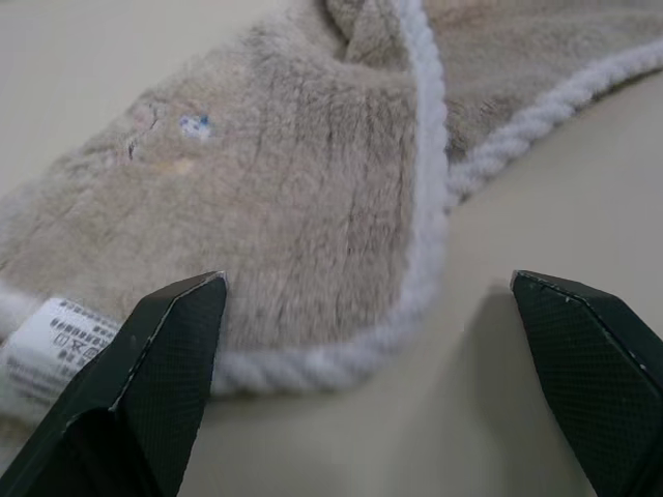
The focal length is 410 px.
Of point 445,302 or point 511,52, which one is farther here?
point 511,52

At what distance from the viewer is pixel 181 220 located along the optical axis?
0.360 ft

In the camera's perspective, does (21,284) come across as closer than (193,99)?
Yes

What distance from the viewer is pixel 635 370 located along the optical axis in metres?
0.061

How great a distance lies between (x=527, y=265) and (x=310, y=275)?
0.054 m

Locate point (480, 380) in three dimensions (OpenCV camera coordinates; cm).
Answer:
(3.4, 2.9, 9.1)

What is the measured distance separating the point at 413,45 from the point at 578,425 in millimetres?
109

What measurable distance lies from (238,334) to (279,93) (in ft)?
0.252

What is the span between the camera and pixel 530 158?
0.112m

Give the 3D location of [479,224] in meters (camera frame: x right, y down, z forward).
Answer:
(0.037, -0.007, 0.102)

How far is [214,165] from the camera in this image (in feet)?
0.387

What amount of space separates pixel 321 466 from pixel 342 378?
0.059 feet

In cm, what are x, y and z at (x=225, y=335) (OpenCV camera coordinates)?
(-2.4, 1.9, 9.3)

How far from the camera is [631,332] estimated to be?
66 millimetres

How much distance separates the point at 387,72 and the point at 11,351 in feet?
0.390

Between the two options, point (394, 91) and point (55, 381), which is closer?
point (55, 381)

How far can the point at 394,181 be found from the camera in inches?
4.15

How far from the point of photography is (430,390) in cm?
8.9

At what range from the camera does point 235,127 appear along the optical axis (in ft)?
0.406

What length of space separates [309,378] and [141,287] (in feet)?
0.158

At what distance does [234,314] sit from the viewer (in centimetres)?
9.6
